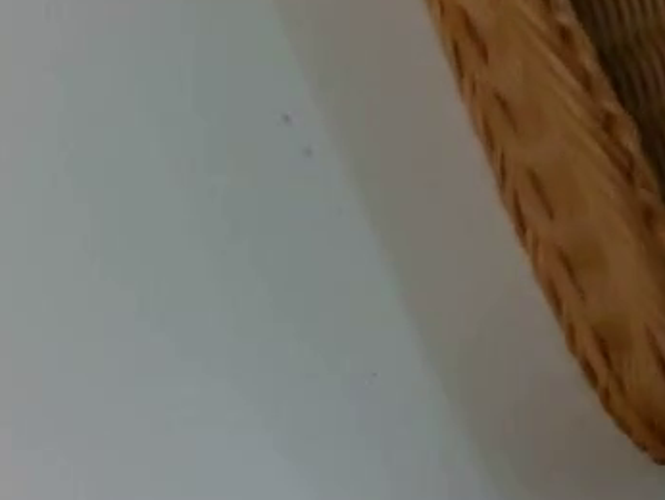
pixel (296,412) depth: 30.9 centimeters
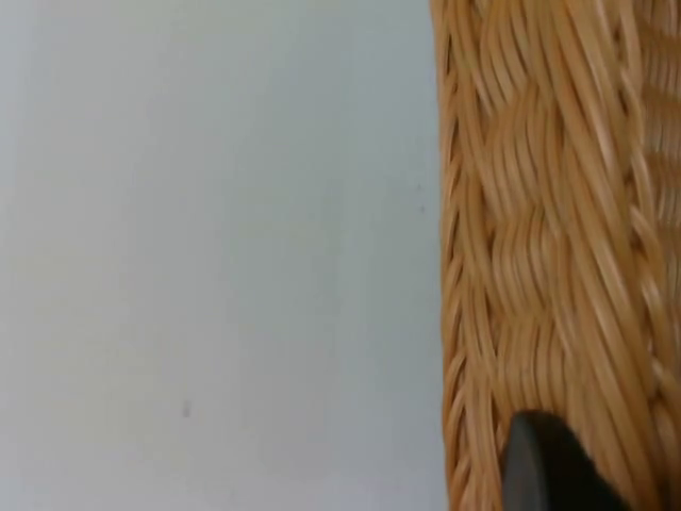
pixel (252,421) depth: 26.4 centimeters
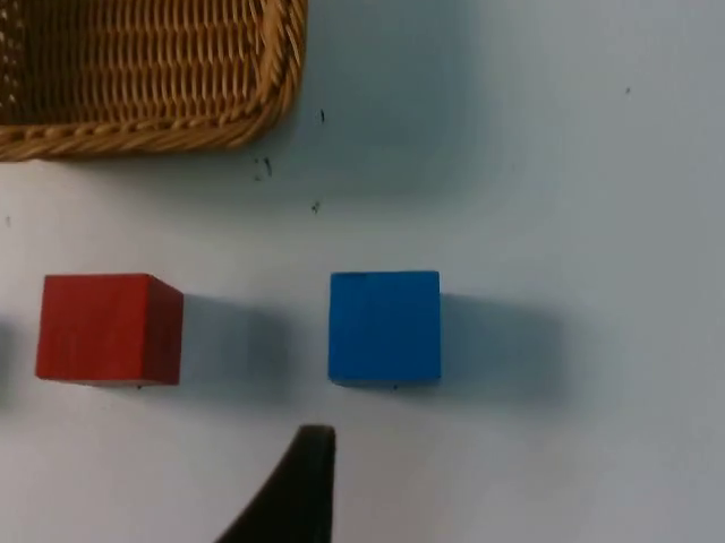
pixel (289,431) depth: 34.8 centimeters
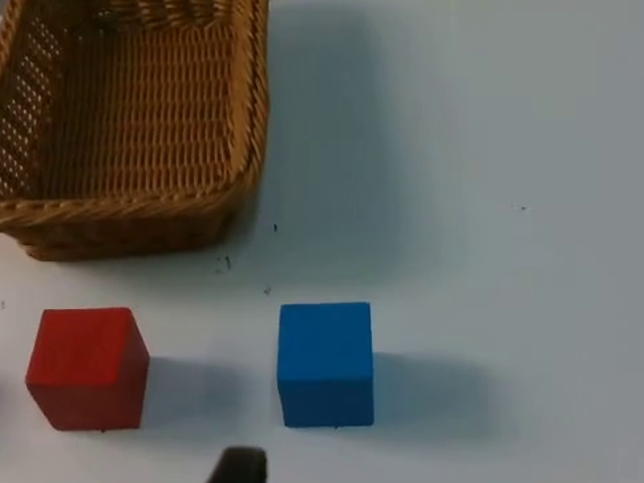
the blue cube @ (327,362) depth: 41.3 centimeters
